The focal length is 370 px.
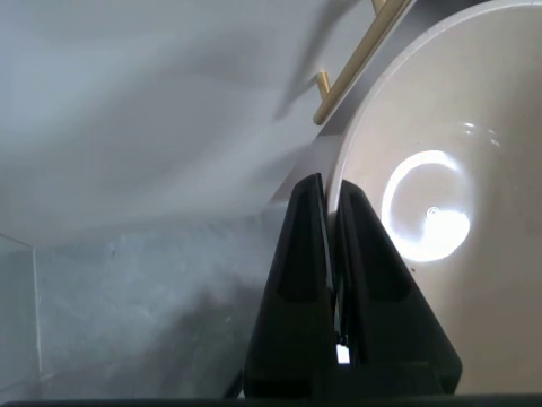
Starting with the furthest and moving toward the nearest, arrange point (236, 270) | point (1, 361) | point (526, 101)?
point (236, 270), point (1, 361), point (526, 101)

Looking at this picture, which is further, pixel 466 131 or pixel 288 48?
pixel 288 48

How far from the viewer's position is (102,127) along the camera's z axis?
292 mm

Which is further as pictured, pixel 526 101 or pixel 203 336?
pixel 203 336

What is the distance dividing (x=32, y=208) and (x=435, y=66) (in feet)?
1.437

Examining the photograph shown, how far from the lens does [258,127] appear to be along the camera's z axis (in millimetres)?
356

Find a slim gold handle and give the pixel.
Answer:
[360,54]

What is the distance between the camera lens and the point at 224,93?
0.284 metres

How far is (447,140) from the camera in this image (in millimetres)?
157

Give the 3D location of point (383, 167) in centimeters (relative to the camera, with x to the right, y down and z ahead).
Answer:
(4.7, -1.5, 15.2)

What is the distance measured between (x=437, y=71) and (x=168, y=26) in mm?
151

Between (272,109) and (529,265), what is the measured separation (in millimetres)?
233

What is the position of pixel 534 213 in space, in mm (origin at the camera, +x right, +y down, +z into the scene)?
(119, 4, 156)

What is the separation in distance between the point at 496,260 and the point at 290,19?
0.177m

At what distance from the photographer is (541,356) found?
13.8 cm

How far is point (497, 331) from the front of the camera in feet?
0.490

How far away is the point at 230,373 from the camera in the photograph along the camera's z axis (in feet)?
2.444

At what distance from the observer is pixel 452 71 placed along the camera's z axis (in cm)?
13.1
